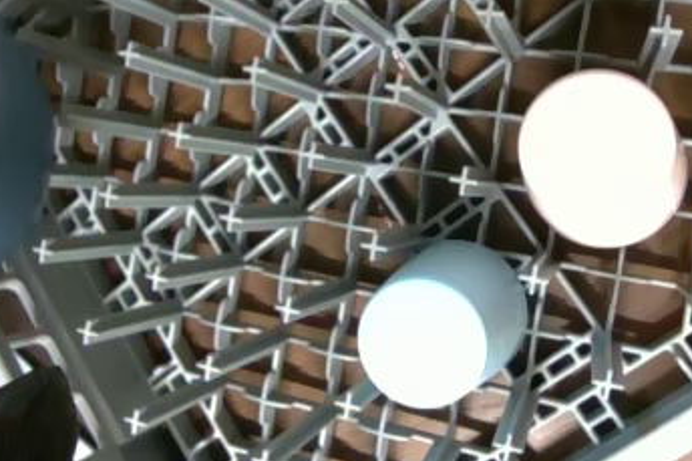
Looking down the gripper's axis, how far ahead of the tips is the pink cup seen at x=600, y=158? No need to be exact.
Roughly 15 cm

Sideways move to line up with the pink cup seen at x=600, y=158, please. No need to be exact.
Right 7 cm

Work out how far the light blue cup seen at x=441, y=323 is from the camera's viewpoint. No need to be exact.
Roughly 28 cm

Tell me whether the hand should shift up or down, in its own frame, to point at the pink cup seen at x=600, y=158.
Down

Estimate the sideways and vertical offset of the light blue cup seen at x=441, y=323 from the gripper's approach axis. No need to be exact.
Right 1 cm / down 10 cm

